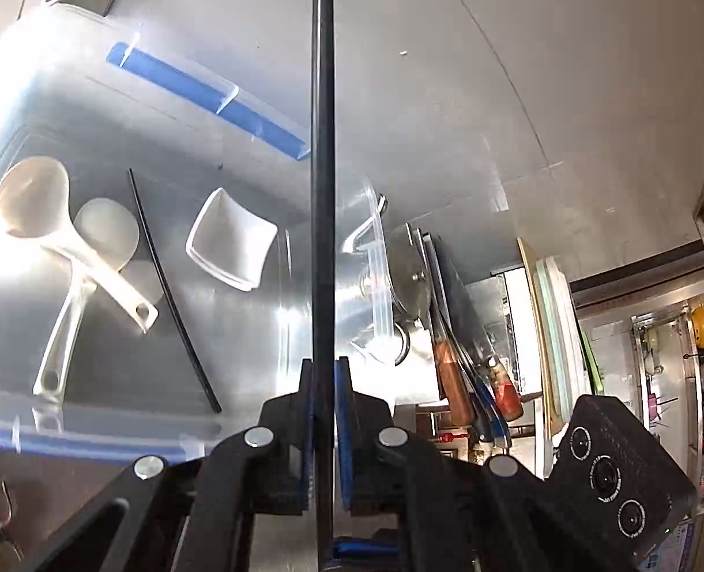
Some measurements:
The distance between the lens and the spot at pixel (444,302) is 52.4 cm.
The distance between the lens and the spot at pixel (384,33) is 26.1 cm.
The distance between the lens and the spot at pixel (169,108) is 30.9 cm.
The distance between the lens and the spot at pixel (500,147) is 39.6 cm.
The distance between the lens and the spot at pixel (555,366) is 52.7 cm.
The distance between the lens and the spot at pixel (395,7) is 23.4 cm.
